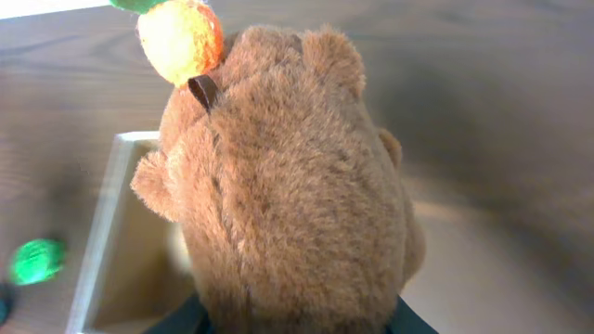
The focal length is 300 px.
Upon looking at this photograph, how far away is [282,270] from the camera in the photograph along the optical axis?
6.1cm

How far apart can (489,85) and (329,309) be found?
37.0 cm

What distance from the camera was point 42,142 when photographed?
466mm

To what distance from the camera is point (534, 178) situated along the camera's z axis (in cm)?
29.9

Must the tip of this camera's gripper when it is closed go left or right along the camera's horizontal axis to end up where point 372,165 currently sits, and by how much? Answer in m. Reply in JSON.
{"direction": "right", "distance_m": 0.018}

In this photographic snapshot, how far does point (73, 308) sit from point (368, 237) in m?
0.448

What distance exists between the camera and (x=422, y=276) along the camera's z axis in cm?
29.6

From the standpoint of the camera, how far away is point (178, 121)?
0.077m

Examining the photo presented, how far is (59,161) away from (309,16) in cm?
42.5

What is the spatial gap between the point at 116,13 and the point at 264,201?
610mm

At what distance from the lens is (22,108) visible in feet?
1.643

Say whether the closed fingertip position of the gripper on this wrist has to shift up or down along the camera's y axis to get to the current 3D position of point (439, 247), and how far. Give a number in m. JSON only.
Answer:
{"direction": "down", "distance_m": 0.047}

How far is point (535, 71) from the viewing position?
331mm

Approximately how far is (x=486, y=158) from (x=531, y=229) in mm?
79

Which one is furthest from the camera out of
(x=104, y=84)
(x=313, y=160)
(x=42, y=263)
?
(x=104, y=84)

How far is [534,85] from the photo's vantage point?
0.327 metres

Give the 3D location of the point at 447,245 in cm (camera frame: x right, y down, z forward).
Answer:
(15.3, 7.9, 29.9)

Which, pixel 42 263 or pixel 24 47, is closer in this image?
pixel 42 263

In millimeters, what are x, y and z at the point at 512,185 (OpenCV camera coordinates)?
(221, 20, 302)

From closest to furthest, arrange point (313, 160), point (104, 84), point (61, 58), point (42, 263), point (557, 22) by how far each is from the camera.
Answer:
point (313, 160)
point (557, 22)
point (42, 263)
point (104, 84)
point (61, 58)

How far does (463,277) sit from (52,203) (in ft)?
1.732

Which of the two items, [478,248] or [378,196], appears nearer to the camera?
[378,196]

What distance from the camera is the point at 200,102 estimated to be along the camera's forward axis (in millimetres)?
73

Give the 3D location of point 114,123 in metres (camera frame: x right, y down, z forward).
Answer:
(-0.267, -0.062, 0.444)

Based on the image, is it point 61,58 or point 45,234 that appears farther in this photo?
point 61,58

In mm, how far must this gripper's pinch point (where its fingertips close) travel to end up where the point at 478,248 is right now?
271

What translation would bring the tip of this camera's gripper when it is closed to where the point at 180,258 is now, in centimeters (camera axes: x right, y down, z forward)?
(-13.4, 7.5, 26.0)
